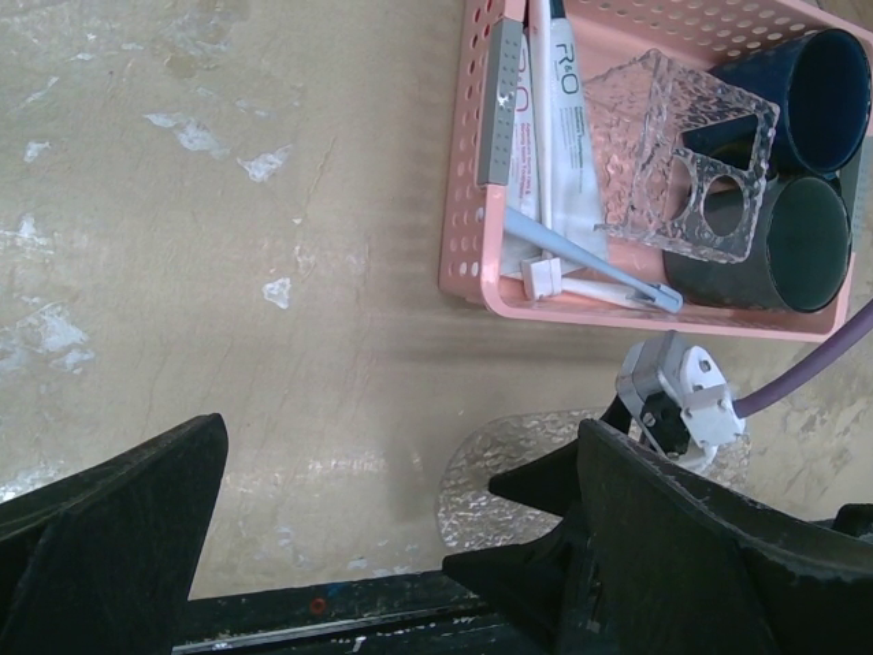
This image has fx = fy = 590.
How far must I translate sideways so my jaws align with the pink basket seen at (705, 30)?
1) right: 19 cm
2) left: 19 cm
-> 1
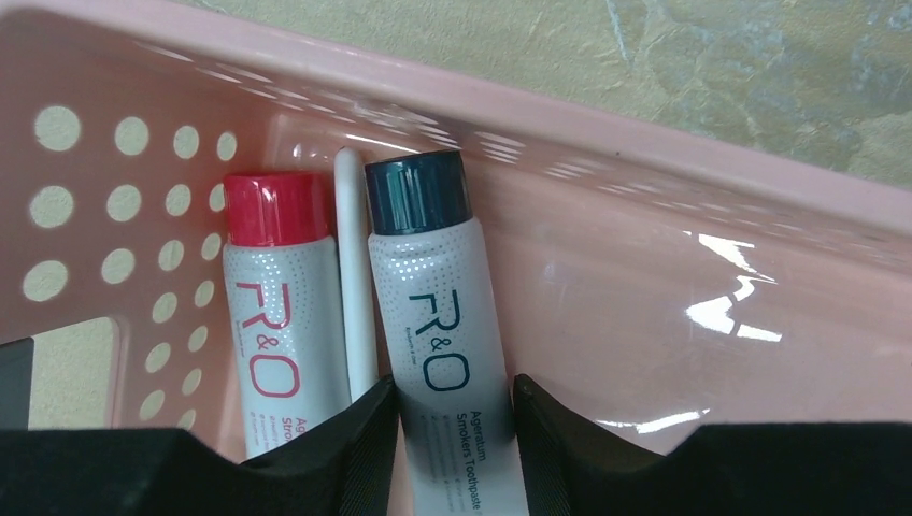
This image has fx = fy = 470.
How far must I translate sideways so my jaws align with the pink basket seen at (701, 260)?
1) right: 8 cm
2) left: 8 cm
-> 1
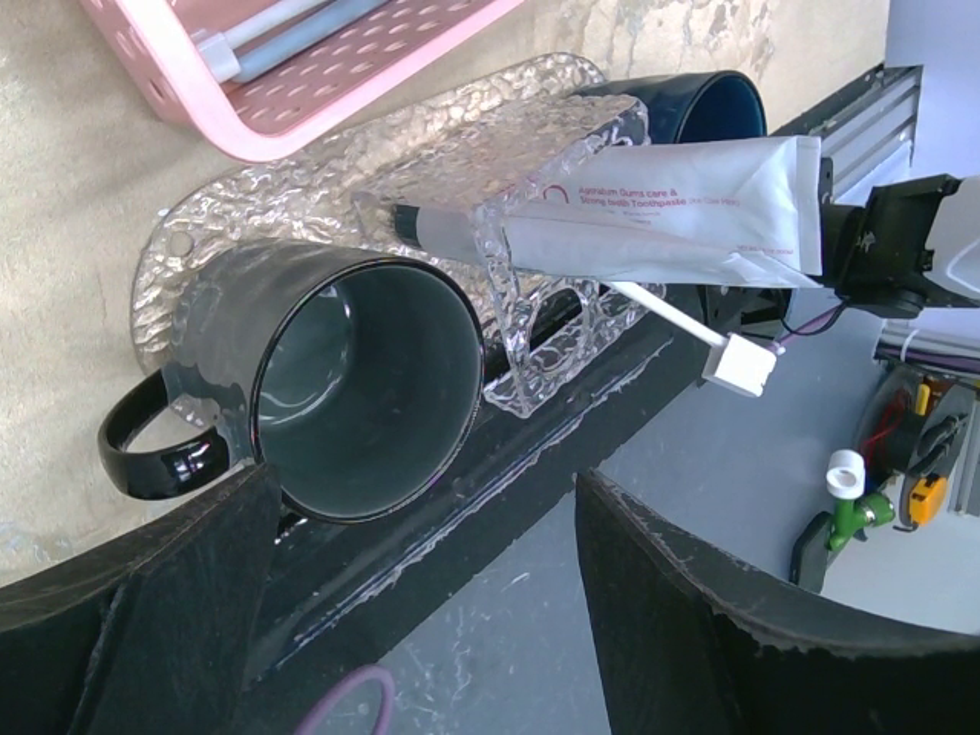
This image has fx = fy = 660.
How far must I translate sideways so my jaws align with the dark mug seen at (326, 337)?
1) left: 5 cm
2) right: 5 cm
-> 1
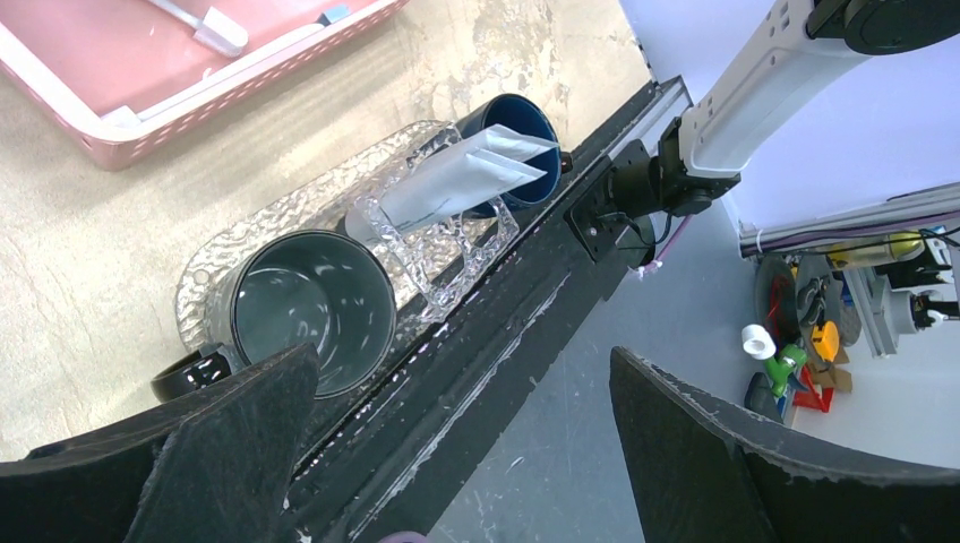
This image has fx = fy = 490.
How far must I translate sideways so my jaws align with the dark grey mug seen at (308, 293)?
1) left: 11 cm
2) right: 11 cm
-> 1
